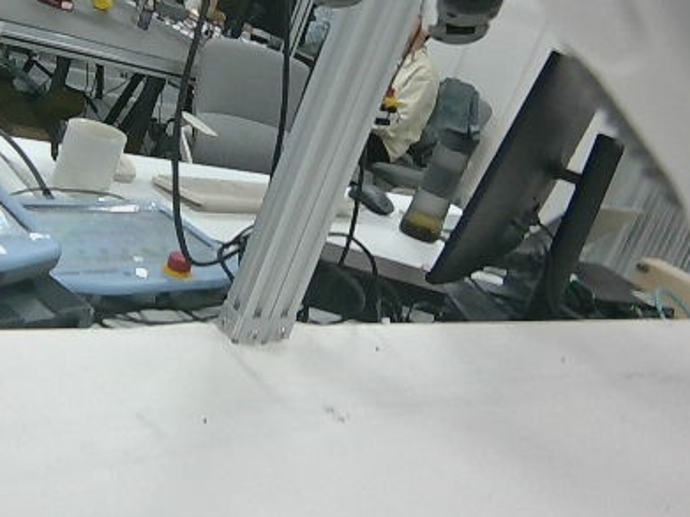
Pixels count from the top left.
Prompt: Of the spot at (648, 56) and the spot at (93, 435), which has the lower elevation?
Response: spot at (93, 435)

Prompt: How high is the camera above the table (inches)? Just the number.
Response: 12.7

